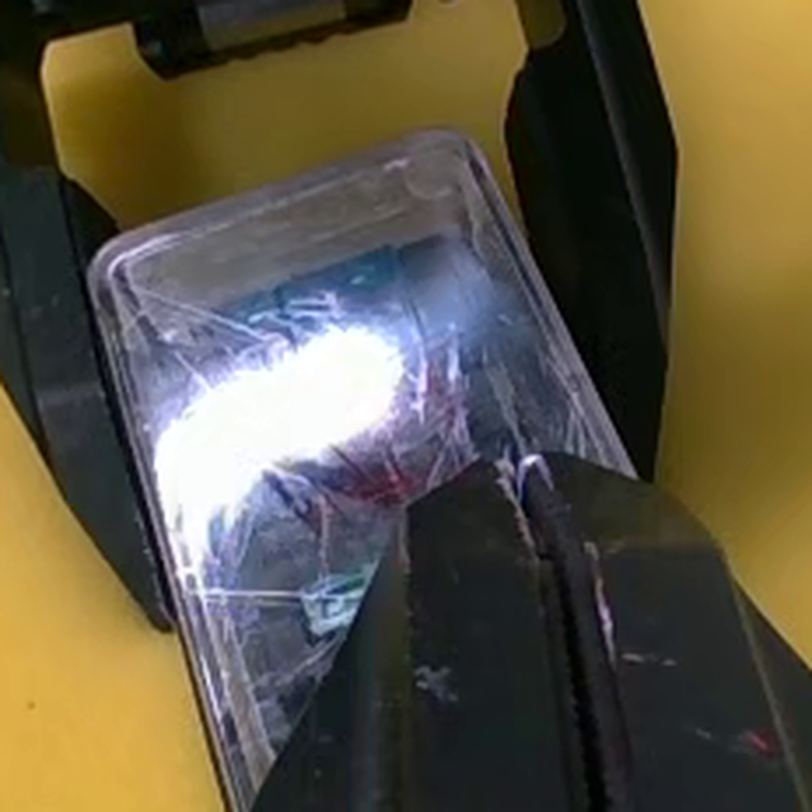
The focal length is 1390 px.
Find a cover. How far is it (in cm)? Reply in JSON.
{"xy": [302, 393], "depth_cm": 12.0}
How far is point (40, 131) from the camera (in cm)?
15.6
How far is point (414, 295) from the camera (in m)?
0.121
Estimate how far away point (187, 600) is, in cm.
11.6
